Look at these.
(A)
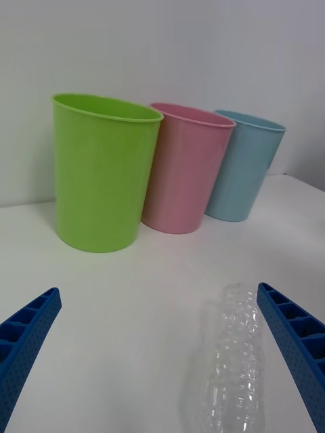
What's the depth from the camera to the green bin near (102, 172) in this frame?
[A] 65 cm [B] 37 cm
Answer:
B
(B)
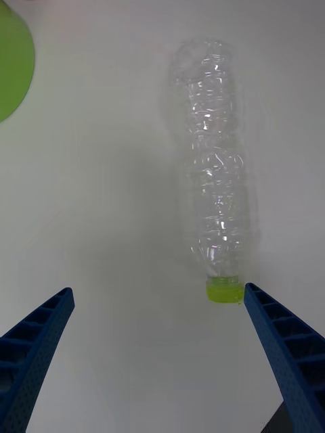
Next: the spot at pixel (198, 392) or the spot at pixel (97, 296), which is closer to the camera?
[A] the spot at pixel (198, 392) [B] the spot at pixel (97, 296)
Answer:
A
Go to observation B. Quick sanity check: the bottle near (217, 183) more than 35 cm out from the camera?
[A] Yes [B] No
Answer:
B
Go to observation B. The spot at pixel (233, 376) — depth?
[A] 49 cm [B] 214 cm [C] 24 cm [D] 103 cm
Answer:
C
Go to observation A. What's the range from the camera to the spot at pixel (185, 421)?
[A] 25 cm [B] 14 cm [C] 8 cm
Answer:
A
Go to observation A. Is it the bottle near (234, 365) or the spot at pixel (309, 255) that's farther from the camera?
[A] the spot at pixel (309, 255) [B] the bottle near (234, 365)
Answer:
A
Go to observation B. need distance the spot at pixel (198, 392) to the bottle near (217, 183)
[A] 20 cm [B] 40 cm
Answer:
A
